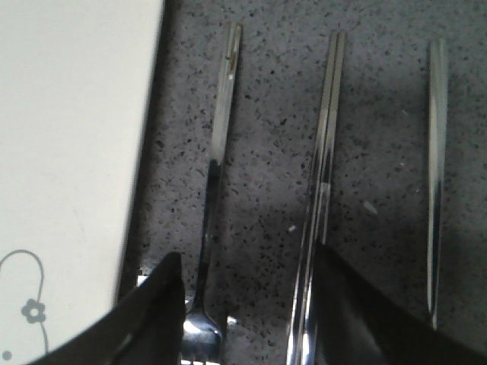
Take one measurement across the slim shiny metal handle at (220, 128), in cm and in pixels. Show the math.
True size ≈ 14.0 cm
Edge pixels: (196, 310), (234, 23)
Size in pixels = √((234 − 196)² + (310 − 23)²) = 290 px
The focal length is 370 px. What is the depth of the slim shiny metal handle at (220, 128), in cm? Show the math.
Depth = focal length × true size / size in pixels = 370 × 14.0 / 290 = 17.9 cm
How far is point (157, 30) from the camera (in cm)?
17.9
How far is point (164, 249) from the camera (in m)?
0.18
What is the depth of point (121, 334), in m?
0.07
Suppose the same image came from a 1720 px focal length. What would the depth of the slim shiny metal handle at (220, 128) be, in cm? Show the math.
Depth = focal length × true size / size in pixels = 1720 × 14.0 / 290 = 83.0 cm
